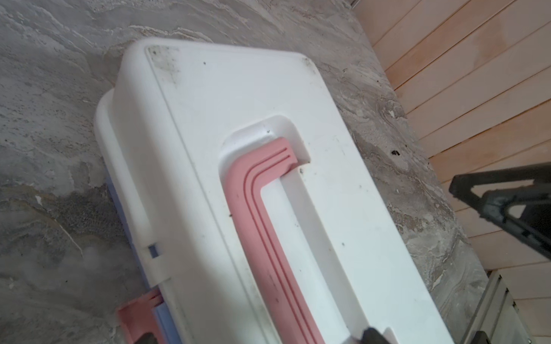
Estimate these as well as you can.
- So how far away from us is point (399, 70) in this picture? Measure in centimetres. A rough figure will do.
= 70
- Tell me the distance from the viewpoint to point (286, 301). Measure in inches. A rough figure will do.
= 4
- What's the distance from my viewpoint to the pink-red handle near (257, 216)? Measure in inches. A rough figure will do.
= 5
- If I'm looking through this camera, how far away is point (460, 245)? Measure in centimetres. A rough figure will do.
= 54
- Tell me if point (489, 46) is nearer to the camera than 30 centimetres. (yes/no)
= no
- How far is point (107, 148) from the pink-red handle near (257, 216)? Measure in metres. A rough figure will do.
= 0.08
